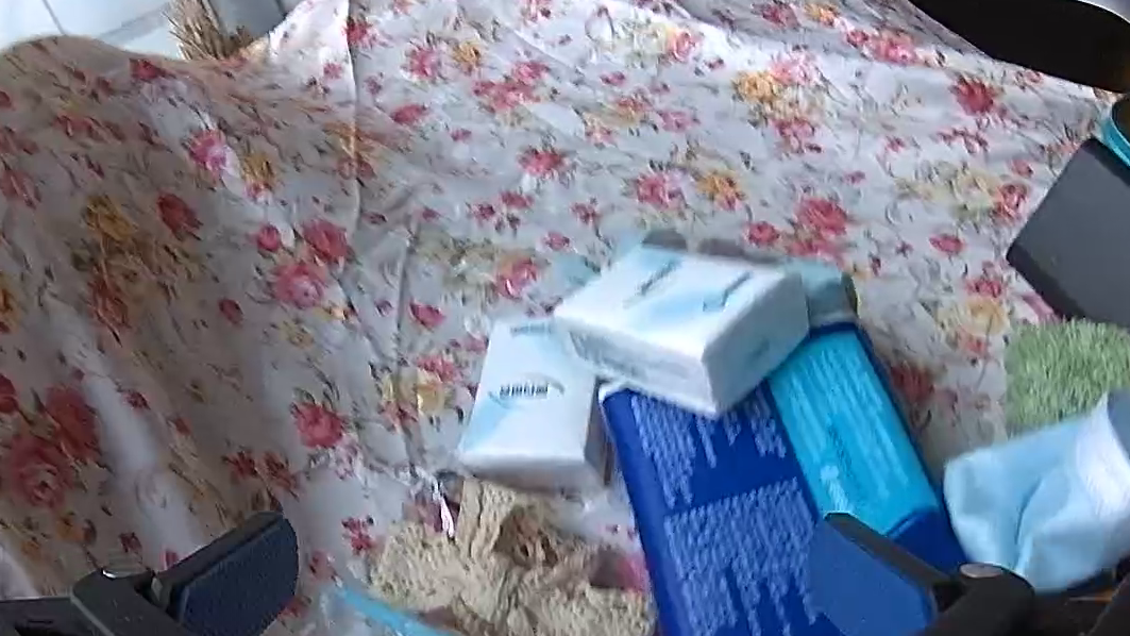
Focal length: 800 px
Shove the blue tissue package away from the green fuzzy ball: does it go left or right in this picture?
Left.

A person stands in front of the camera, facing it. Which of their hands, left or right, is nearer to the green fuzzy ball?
Left.

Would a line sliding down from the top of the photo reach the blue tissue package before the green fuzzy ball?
No.

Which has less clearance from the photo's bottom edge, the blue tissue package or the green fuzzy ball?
The blue tissue package.

